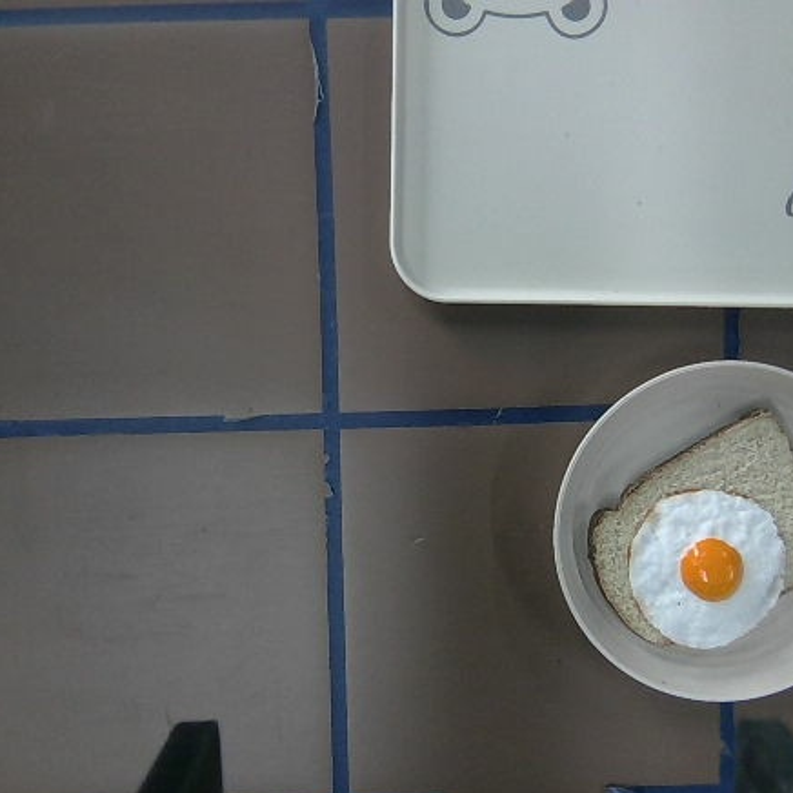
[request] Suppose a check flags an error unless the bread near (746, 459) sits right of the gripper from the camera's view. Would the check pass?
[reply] yes
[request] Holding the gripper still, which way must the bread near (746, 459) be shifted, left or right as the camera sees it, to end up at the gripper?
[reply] left
